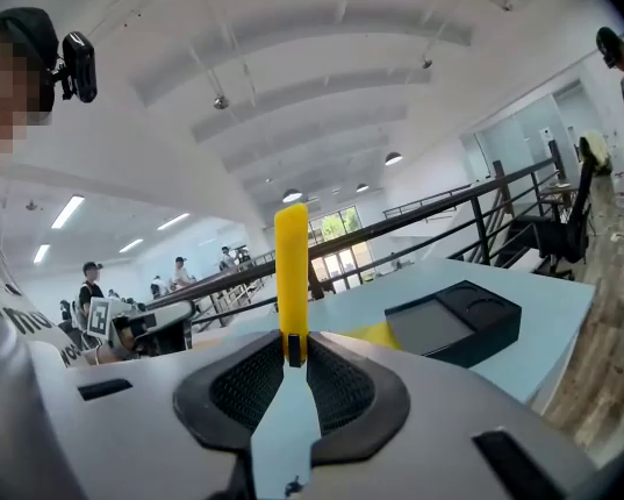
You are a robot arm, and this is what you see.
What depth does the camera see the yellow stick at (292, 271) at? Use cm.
10

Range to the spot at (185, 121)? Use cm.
227

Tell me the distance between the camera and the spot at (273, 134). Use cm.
354

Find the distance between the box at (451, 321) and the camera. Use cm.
34

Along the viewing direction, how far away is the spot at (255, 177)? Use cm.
479

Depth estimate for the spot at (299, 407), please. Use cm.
32

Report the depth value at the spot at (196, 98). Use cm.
197

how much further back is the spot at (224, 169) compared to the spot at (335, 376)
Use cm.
382

